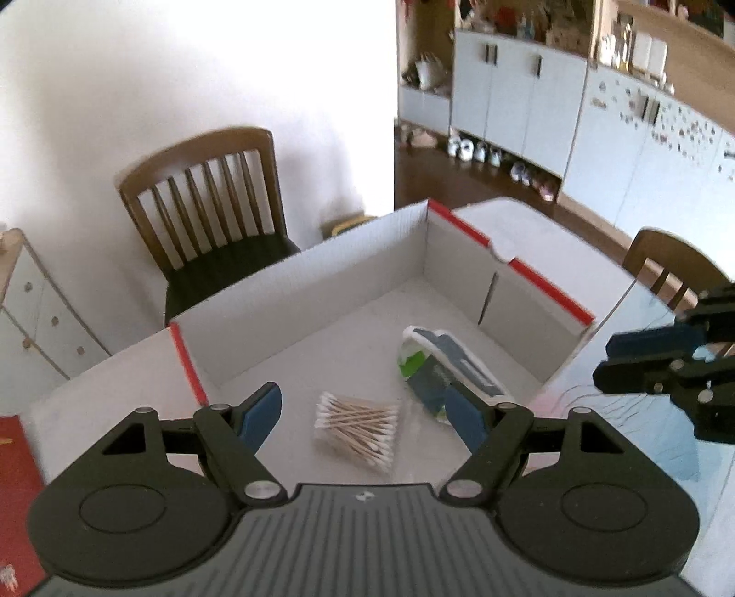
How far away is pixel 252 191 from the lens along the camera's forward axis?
3.031ft

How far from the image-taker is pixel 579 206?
5.711 ft

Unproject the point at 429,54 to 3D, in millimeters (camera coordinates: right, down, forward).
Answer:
(535, -2027, 2189)

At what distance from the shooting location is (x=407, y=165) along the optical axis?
2.233 meters

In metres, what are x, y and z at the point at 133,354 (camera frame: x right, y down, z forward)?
(-0.278, 0.058, 0.346)

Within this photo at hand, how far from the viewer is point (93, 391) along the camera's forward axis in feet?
1.016

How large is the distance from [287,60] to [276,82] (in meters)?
0.073

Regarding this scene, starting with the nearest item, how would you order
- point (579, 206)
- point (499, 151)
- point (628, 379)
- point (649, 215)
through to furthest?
point (628, 379) < point (649, 215) < point (579, 206) < point (499, 151)

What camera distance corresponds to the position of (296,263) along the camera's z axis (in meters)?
0.288

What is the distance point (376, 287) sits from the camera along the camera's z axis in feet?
1.226

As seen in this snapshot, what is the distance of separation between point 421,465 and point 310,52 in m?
1.032

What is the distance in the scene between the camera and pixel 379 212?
139.5 centimetres

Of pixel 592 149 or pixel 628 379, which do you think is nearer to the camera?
pixel 628 379

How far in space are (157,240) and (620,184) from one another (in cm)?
214.5

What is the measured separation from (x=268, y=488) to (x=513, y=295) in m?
0.284

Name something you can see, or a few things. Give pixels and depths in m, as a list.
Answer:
- brown wooden chair (216, 202): 0.906 m
- pale table (542, 225): 0.485 m
- soft packet (448, 368): 0.259 m
- open box (294, 271): 0.293 m

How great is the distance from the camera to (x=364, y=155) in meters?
1.154

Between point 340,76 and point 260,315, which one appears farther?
point 340,76
